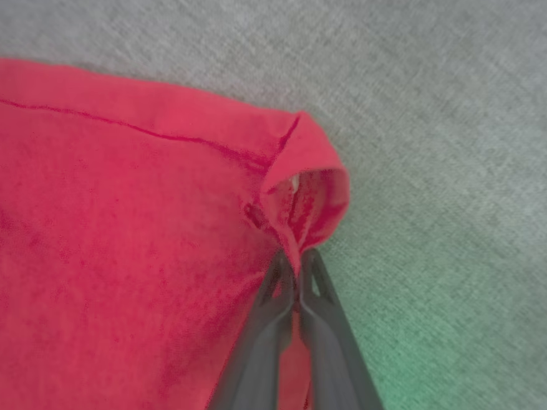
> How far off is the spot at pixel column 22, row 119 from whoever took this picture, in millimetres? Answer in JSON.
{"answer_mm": 113}
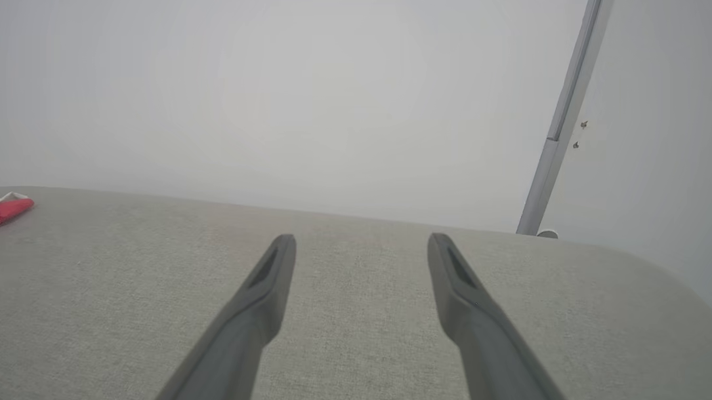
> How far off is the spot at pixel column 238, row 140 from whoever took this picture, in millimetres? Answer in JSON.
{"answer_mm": 599}
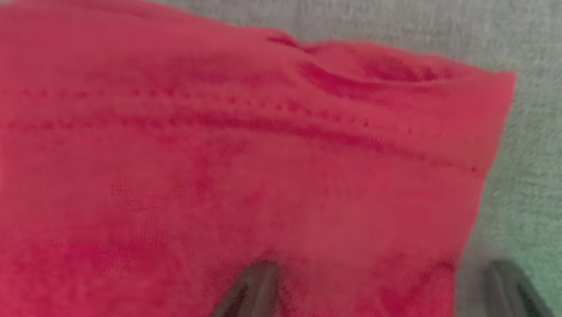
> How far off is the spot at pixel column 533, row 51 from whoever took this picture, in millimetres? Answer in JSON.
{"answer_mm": 129}
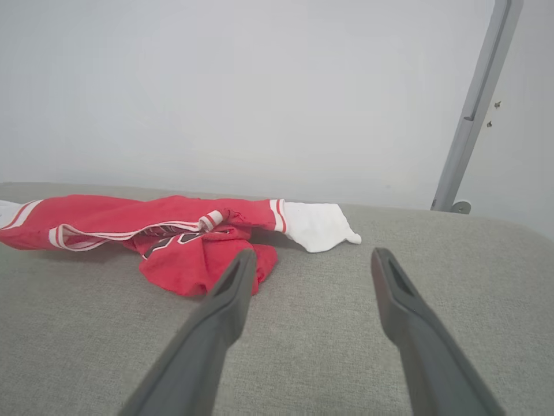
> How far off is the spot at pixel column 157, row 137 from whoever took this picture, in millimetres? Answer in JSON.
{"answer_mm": 642}
